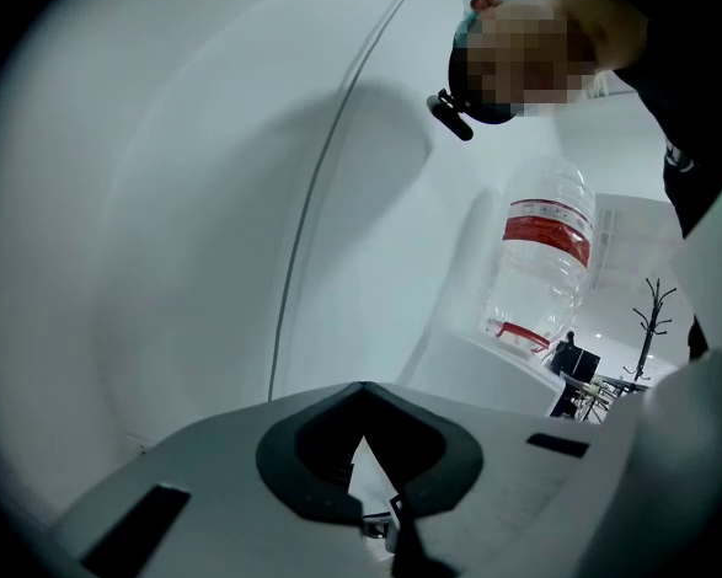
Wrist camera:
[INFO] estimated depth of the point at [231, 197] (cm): 19.4
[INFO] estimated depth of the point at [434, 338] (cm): 39.4
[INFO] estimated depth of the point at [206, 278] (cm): 20.1
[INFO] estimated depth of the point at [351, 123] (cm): 23.2
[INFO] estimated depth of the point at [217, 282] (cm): 20.9
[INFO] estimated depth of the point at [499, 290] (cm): 44.2
